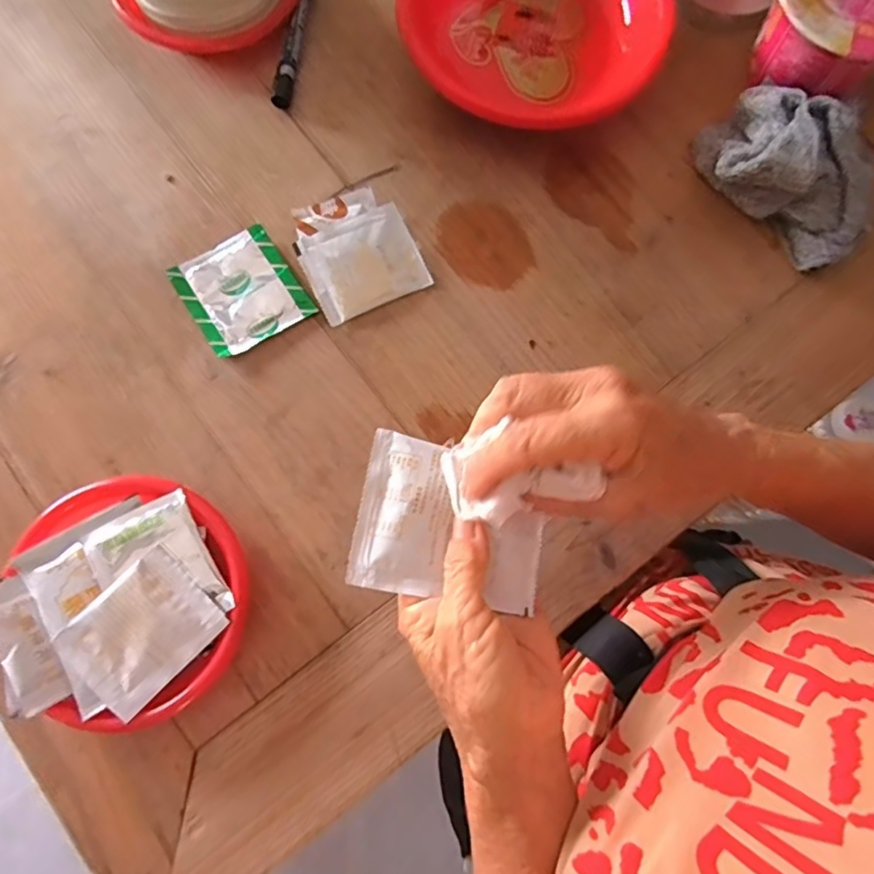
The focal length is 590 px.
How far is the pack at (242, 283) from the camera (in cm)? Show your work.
Edge pixels: (192, 319), (290, 266)
True size: about 7.8 cm
Apparent size = sqrt((290 - 192)^2 + (319 - 266)^2) = 111 px
Depth = focal length * true size / apparent size = 590 * 7.8 / 111 = 41.5 cm
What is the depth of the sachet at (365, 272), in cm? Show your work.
Edge pixels: (306, 279), (410, 234)
True size: about 7.9 cm
Apparent size = sqrt((410 - 306)^2 + (279 - 234)^2) = 113 px
Depth = focal length * true size / apparent size = 590 * 7.9 / 113 = 41.2 cm
